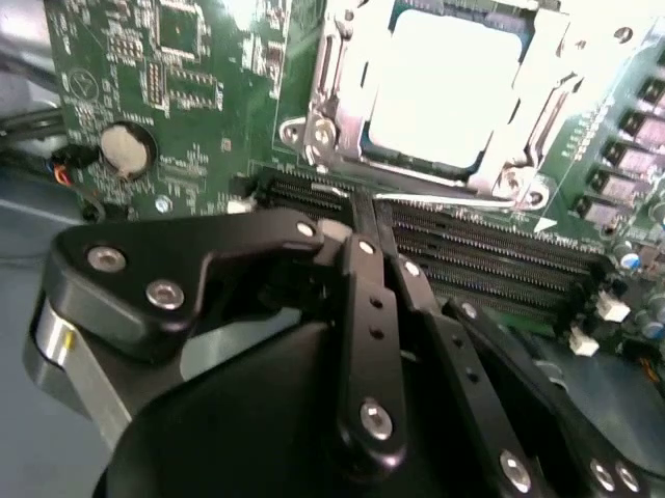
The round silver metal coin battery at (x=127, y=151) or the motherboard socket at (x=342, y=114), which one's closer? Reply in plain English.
When the motherboard socket at (x=342, y=114) and the round silver metal coin battery at (x=127, y=151) are compared by distance to the camera, the closer is the motherboard socket.
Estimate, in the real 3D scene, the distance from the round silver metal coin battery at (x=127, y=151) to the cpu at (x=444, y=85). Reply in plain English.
The estimated distance from the cpu at (x=444, y=85) to the round silver metal coin battery at (x=127, y=151) is 124 mm.
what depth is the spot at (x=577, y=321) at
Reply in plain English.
From the viewpoint of this photo, the spot at (x=577, y=321) is 163 mm away.
